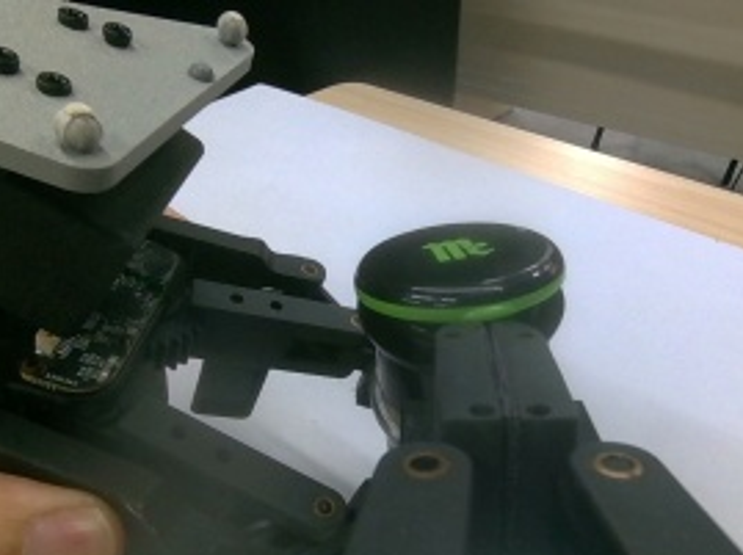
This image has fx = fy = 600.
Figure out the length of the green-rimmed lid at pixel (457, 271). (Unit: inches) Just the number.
1.7
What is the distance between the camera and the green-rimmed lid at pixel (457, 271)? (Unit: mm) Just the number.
124
